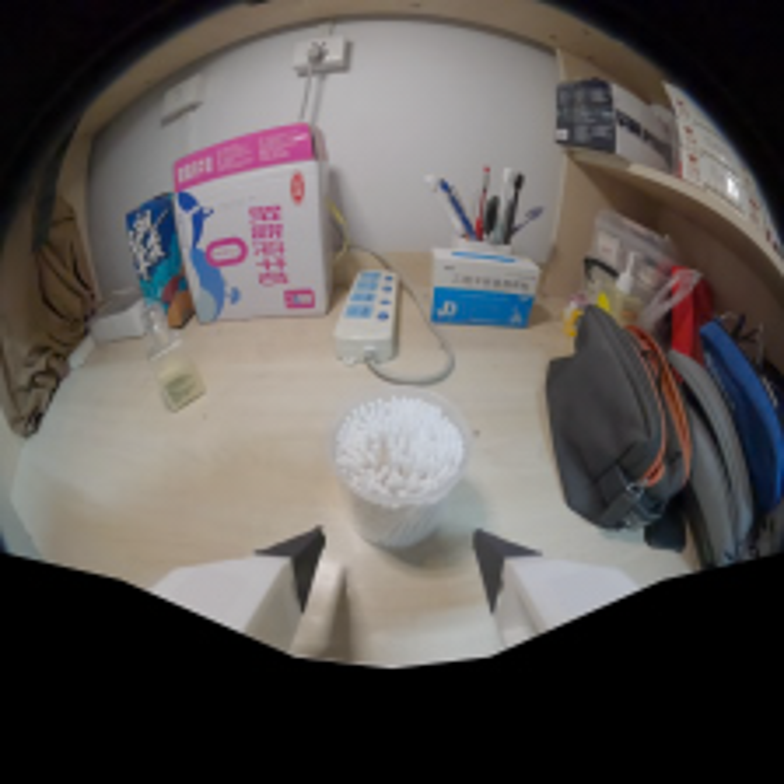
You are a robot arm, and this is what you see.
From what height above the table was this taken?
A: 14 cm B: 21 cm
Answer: B: 21 cm
